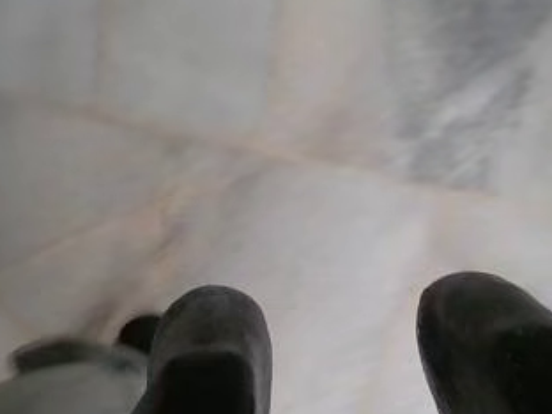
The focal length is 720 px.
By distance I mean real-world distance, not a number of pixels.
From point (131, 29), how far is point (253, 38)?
106 millimetres

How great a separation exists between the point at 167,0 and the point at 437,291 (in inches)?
22.83

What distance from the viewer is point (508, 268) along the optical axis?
0.631 m

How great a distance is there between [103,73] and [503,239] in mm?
378

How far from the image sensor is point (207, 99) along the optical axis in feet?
2.068

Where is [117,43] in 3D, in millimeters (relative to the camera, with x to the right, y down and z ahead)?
(-137, -140, 632)

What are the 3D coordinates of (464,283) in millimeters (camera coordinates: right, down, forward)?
(25, 10, 95)

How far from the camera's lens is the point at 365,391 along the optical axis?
2.061ft

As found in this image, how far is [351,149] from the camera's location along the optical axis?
0.631 m

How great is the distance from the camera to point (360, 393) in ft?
2.061

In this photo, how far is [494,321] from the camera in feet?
0.263

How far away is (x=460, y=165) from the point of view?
0.633m

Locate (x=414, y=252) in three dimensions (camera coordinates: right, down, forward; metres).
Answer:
(0.122, 0.041, 0.630)

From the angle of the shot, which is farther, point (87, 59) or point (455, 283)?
point (87, 59)

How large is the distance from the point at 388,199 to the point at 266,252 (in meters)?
0.116

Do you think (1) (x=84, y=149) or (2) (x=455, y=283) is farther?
(1) (x=84, y=149)

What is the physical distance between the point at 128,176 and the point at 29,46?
14.1 cm

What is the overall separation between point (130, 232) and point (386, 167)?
23.1 centimetres

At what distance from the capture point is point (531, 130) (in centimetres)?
63.6

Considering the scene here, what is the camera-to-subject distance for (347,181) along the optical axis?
63.0 centimetres

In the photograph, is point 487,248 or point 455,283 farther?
point 487,248
